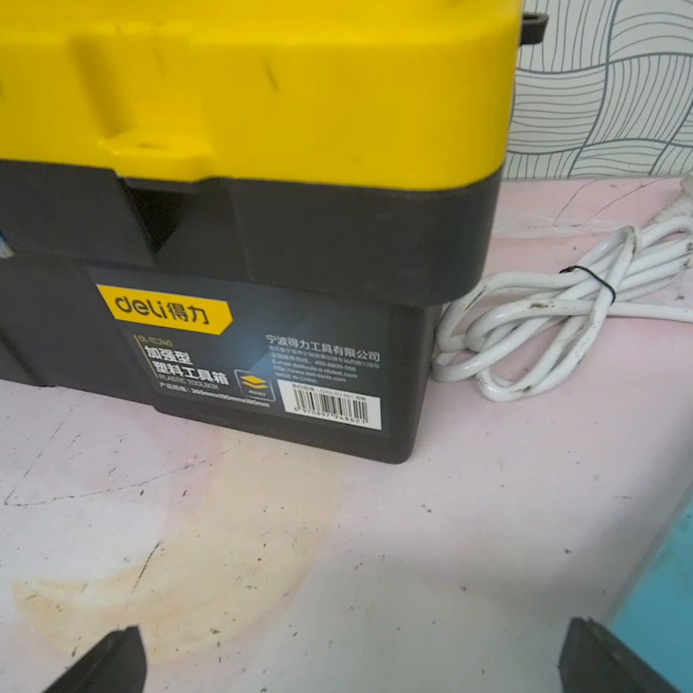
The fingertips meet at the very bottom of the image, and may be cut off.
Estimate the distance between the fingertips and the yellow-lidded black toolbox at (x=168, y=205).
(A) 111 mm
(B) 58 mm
(A) 111 mm
